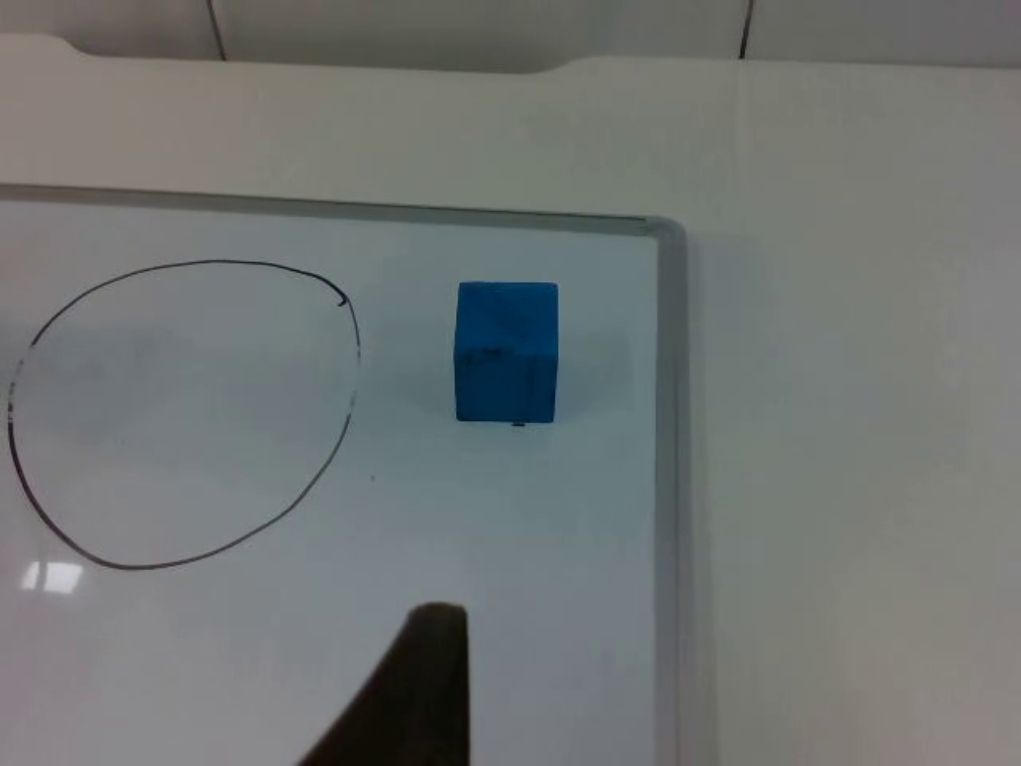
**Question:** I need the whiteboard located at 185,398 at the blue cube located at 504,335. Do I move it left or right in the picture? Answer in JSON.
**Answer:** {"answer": "right"}

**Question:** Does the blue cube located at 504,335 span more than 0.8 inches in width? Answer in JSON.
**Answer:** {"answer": true}

